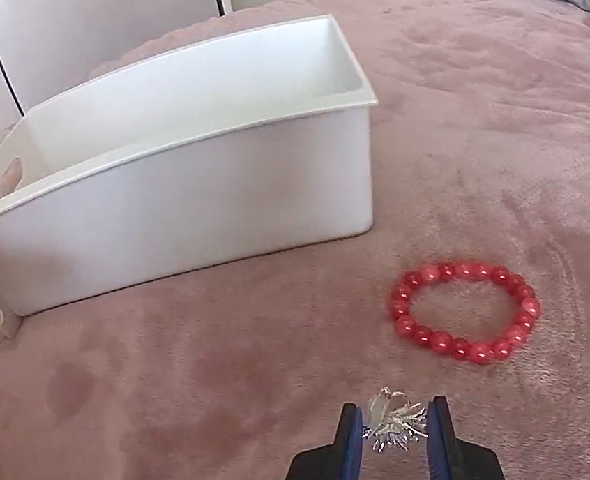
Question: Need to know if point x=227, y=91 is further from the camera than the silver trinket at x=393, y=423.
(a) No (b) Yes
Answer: (b)

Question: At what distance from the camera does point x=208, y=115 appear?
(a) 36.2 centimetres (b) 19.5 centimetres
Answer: (a)

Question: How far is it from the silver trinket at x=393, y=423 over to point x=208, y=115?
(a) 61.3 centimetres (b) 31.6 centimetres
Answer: (b)

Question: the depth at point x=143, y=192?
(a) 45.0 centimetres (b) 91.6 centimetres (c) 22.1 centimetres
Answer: (c)

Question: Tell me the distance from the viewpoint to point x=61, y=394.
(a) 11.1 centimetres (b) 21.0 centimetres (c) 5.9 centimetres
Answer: (b)

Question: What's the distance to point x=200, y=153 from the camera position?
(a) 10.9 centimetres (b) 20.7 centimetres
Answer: (b)

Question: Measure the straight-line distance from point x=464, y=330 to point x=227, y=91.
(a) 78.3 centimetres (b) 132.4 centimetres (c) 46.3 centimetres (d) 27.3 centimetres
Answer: (d)

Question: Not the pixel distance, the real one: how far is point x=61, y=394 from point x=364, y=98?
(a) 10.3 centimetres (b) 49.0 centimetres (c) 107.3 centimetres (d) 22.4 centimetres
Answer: (d)

